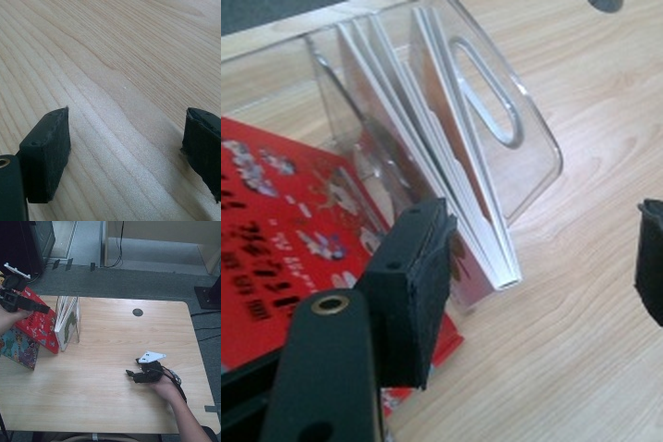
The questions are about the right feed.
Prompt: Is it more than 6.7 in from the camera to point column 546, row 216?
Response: yes

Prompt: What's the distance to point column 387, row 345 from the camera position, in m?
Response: About 0.080 m from the camera.

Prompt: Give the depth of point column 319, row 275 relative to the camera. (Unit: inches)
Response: Its depth is about 8.7 in.

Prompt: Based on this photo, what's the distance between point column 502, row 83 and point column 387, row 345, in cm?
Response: They're about 19.7 cm apart.

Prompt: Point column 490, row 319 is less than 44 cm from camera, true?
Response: yes

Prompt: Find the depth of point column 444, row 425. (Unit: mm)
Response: That's 312 mm.

